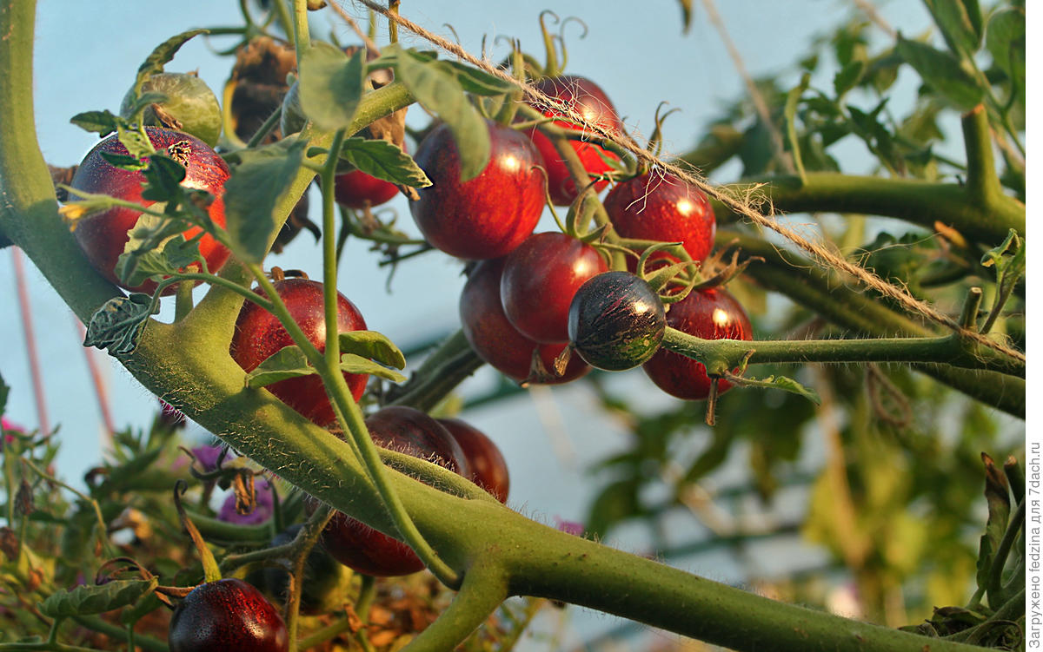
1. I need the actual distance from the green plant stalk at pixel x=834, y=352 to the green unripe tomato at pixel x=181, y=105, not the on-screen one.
18.5 cm
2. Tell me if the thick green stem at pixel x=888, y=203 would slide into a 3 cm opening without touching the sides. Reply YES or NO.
YES
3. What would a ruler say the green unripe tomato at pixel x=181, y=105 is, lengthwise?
2.6 cm
